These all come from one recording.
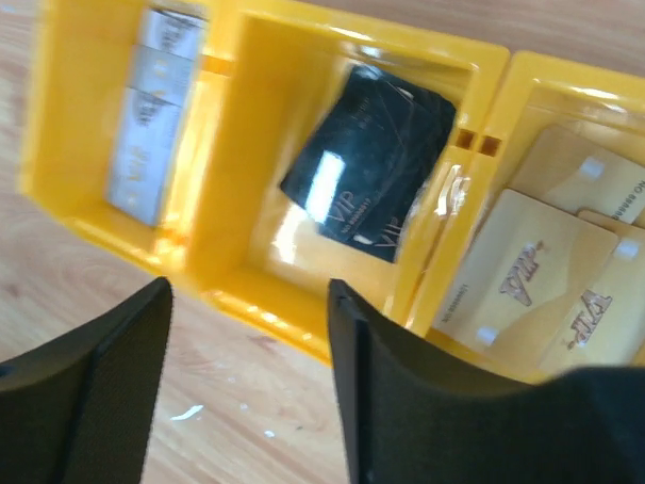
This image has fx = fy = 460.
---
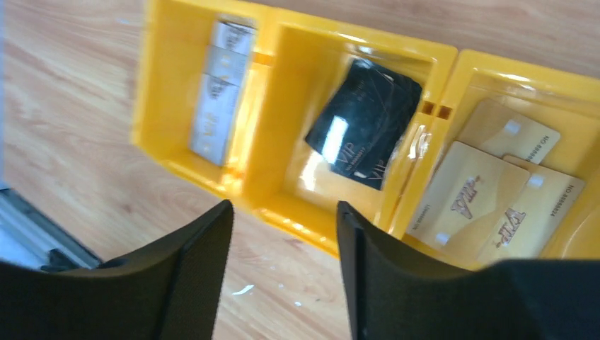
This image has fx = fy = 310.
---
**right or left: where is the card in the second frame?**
Right

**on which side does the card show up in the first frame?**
Right

